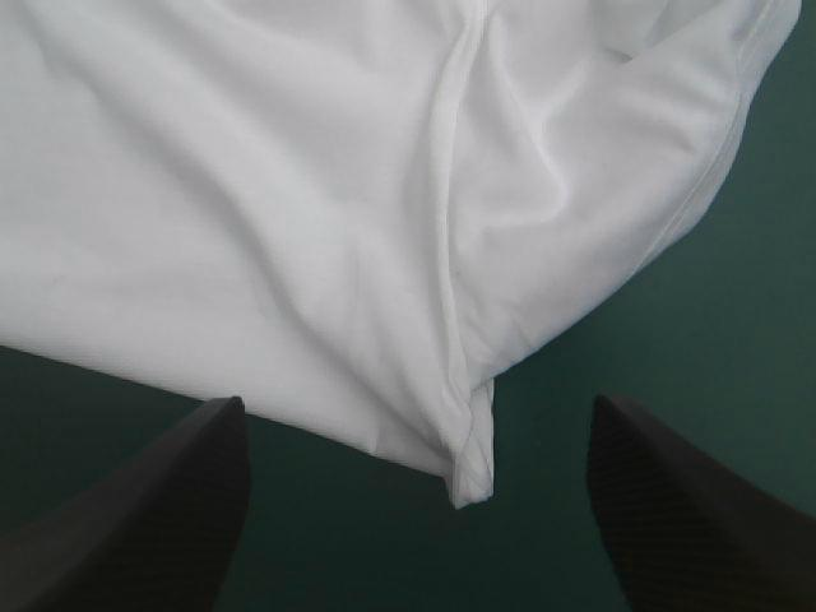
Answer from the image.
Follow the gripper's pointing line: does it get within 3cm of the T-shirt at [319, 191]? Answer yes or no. no
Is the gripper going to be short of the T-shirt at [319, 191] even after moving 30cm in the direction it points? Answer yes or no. no
